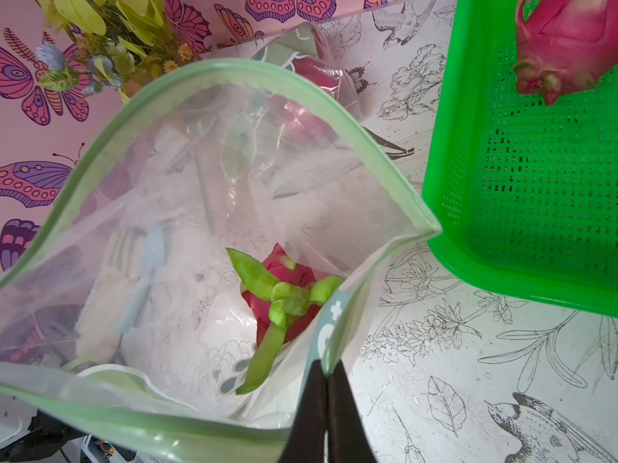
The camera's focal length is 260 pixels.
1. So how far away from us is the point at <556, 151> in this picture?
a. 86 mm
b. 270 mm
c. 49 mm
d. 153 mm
b.
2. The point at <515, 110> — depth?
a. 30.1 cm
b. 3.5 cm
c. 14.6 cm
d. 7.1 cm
a.
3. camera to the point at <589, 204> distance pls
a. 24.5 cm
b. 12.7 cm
a.
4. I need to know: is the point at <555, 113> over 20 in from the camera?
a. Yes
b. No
b.
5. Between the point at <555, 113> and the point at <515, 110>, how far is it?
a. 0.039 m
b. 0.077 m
a.
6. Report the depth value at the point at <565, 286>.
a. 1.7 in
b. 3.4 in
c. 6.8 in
c.
